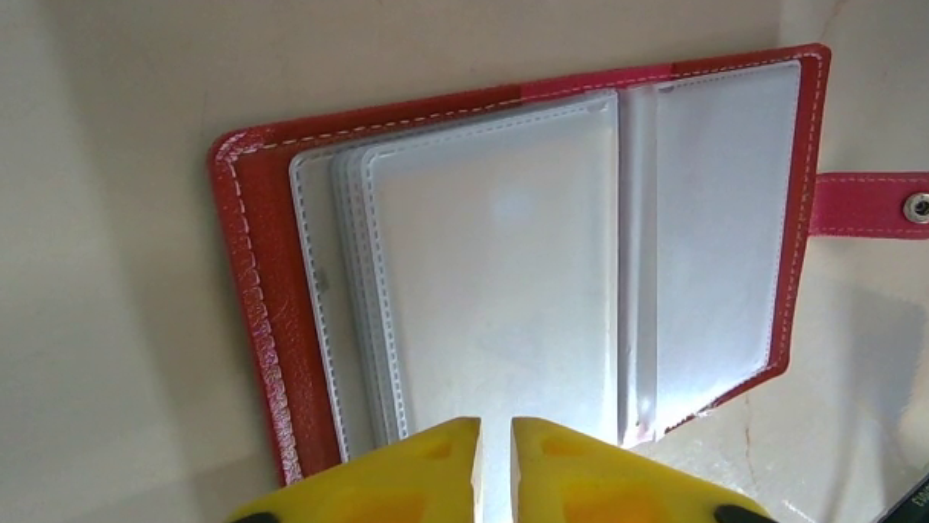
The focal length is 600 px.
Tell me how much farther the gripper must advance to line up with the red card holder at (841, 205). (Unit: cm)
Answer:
about 10.3 centimetres
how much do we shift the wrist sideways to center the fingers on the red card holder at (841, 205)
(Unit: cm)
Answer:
10.9 centimetres to the right
